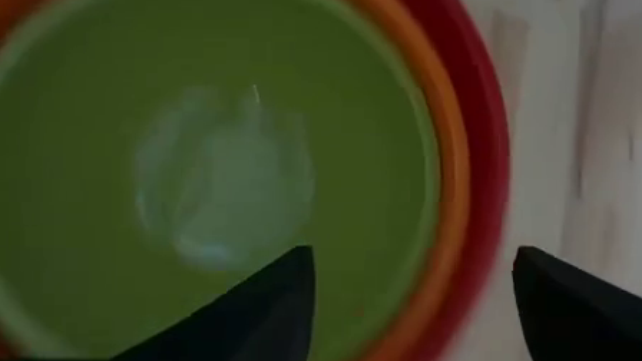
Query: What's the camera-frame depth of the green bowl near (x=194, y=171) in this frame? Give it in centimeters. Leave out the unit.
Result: 24.2
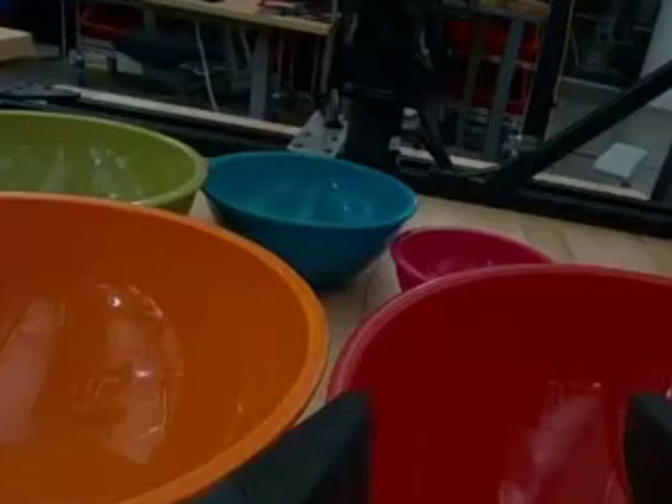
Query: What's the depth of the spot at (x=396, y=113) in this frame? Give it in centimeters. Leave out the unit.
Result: 70.7
